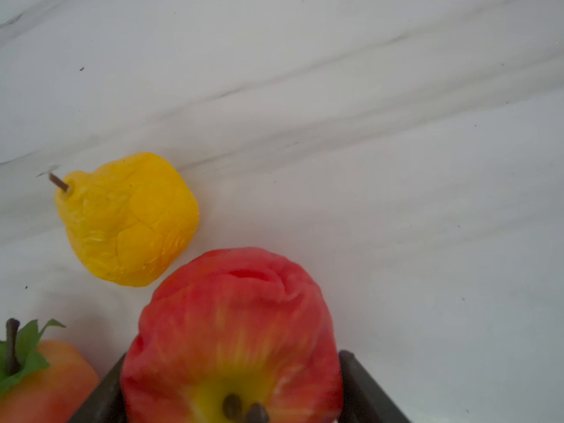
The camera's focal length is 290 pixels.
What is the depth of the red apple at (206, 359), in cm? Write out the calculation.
True size ≈ 5.4 cm
Edges: (125, 359), (338, 359)
Size in the image = 338 - 125 = 213 px
Distance = focal length · true size / size in the image = 290 · 5.4 / 213 = 7.4 cm
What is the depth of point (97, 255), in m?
0.11
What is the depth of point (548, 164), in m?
0.12
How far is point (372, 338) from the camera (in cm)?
12.8
